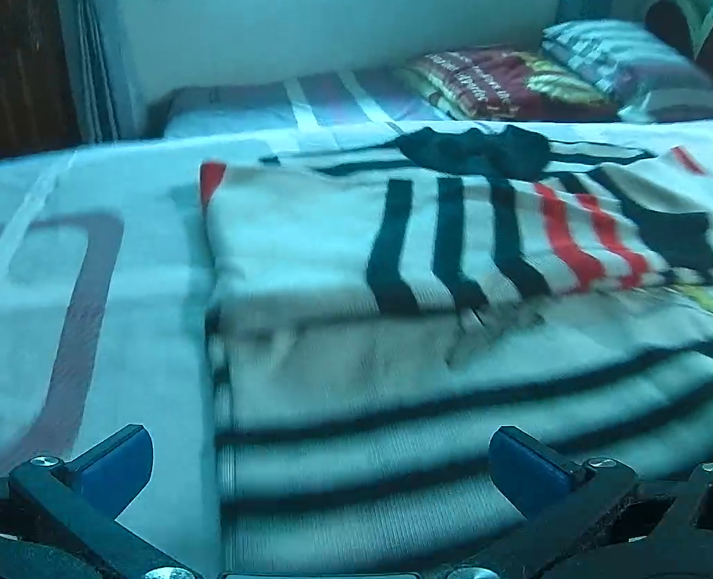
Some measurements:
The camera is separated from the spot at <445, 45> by 1.9 m.
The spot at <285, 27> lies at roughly 1.7 m from the camera.
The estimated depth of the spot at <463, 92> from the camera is 1.3 m.
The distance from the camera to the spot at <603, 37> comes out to 1.5 m.
